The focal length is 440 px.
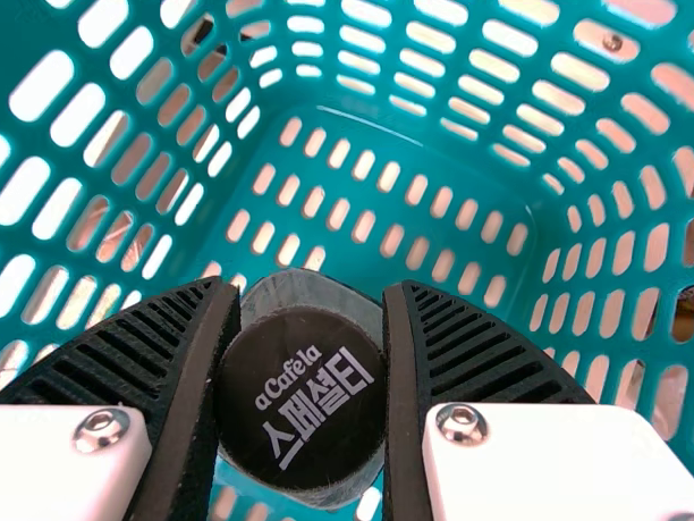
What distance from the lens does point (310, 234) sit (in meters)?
0.281

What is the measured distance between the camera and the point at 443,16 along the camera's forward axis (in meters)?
0.201

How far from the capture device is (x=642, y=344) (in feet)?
0.554

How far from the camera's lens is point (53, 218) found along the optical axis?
0.572ft

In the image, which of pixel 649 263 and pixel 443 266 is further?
pixel 443 266

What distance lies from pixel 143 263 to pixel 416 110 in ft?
0.590

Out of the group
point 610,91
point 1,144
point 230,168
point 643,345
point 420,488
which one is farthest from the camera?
point 230,168

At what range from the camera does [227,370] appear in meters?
0.097

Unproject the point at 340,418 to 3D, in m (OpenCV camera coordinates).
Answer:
(-0.001, 0.034, 0.095)

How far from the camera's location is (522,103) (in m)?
0.225

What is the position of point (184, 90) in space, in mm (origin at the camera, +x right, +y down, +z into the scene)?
(-78, -82, 209)

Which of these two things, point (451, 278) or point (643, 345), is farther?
point (451, 278)

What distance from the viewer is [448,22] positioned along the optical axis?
7.98 inches

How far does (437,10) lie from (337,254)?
0.474ft

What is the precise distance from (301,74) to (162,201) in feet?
0.379

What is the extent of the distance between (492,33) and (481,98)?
4.1 cm

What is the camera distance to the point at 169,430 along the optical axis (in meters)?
0.074
